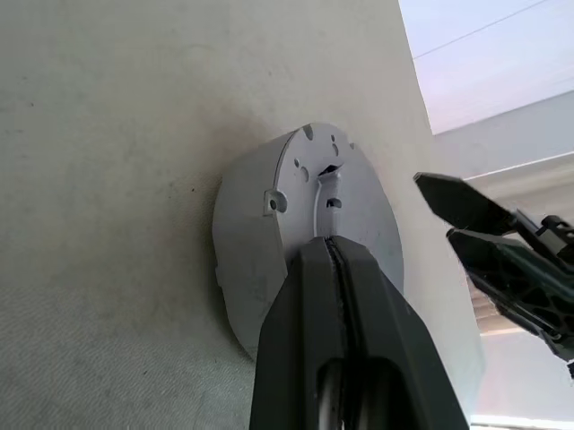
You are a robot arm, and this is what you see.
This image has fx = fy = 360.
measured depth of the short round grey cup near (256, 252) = 9.4 centimeters.
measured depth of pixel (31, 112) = 7.2 centimeters.
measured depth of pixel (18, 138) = 6.9 centimeters.
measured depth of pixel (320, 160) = 12.3 centimeters.
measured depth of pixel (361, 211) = 13.4 centimeters.
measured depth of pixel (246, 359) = 11.1 centimeters.
